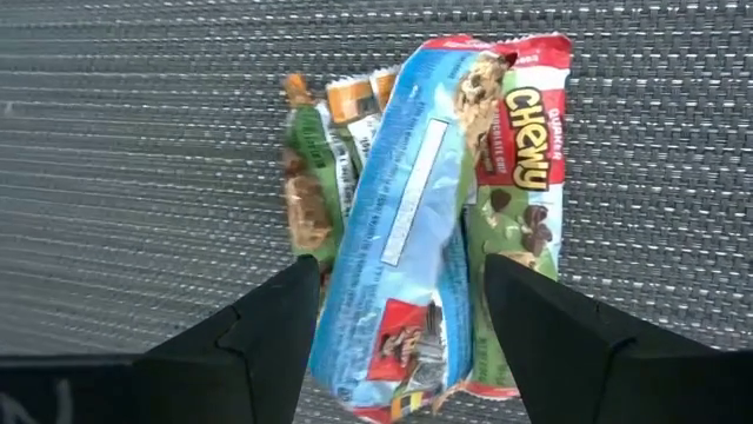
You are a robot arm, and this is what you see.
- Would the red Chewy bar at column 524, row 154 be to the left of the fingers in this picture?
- No
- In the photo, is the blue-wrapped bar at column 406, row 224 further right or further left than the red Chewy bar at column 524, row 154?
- Left
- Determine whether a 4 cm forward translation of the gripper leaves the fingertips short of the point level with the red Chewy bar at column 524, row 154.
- No
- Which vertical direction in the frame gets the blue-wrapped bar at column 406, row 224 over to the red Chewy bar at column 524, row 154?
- Up
